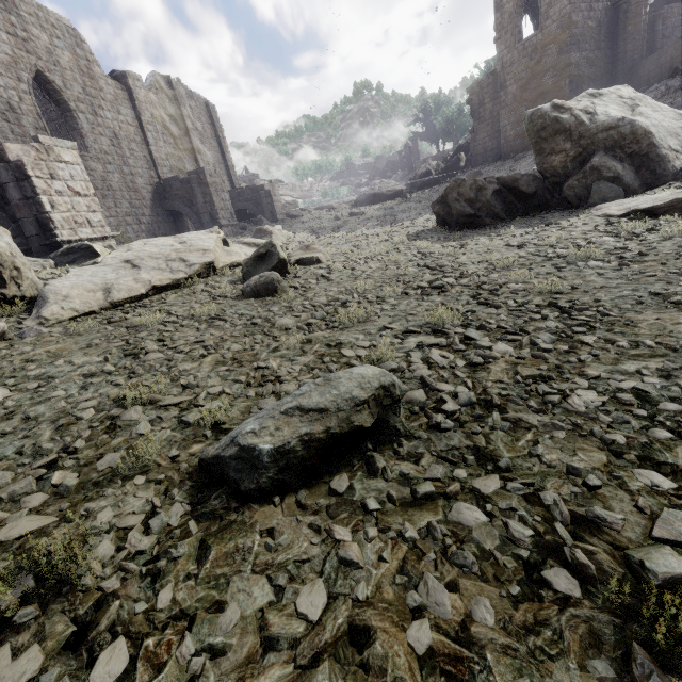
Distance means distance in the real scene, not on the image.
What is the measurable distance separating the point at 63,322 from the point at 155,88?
873 inches

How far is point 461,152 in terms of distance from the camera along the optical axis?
3441cm

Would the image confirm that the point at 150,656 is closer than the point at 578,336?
Yes

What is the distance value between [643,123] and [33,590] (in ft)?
50.4

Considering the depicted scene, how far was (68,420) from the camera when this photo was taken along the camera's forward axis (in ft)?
9.50

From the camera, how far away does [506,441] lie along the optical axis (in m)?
2.03

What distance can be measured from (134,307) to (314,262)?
4.70 m

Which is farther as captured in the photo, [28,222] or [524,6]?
[524,6]

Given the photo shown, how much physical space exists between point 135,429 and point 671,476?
3.30 metres

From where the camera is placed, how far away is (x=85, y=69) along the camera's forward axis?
52.4ft

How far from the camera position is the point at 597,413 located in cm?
213

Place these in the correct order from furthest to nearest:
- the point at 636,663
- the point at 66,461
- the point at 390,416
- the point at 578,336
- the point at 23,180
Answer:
1. the point at 23,180
2. the point at 578,336
3. the point at 66,461
4. the point at 390,416
5. the point at 636,663

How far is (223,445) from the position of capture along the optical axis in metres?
2.03

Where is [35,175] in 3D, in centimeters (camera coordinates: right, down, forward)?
(-905, -491, 1011)

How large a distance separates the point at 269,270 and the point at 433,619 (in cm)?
724

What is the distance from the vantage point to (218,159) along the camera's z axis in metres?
27.3

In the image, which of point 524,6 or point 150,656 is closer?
point 150,656

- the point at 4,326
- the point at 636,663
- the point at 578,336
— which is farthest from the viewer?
the point at 4,326

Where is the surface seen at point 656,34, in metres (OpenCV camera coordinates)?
(20.04, -19.43, 21.62)

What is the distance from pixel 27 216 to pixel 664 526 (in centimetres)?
1469

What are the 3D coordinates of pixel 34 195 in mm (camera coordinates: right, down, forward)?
(-9125, -4332, 10156)

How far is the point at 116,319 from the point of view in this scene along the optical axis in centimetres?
550

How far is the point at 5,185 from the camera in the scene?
1002cm
